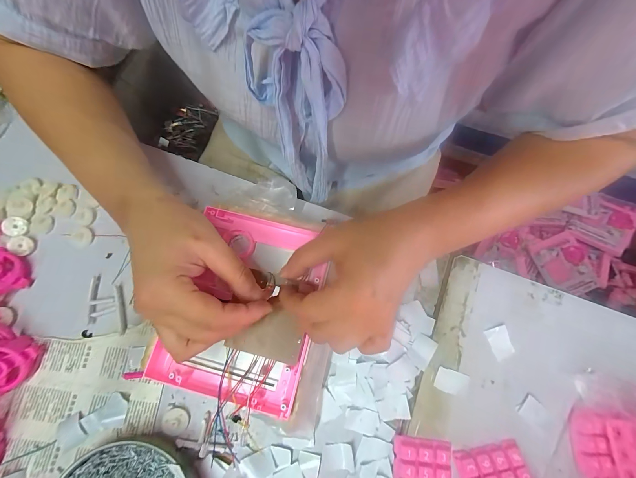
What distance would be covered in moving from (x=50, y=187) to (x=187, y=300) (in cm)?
29.7

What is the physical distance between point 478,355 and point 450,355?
0.087ft

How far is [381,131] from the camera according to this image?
228mm

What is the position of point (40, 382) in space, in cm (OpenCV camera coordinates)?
(-27.9, 14.4, 27.3)

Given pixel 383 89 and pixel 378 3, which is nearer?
pixel 378 3

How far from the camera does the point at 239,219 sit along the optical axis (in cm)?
28.2

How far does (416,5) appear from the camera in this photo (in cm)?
14.9

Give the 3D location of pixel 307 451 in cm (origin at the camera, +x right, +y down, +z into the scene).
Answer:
(-1.0, 19.6, 25.2)

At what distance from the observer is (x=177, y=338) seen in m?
0.20

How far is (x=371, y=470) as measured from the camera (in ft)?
0.80

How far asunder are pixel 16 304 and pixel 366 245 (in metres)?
0.38

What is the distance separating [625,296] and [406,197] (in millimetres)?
860

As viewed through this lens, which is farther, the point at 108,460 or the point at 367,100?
the point at 108,460

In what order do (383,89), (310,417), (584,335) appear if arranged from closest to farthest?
(383,89), (310,417), (584,335)

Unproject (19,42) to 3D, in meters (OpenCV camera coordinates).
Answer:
(-0.248, -0.163, 0.226)

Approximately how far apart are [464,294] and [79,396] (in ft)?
1.31

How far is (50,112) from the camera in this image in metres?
0.23

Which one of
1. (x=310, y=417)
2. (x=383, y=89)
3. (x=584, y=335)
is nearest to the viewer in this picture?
(x=383, y=89)

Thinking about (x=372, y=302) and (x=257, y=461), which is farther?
(x=257, y=461)

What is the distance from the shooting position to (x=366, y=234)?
8.00 inches

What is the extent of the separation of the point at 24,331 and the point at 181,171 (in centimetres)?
23.3

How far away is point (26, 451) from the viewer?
25.8 centimetres

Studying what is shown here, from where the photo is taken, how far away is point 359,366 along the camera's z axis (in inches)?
10.47
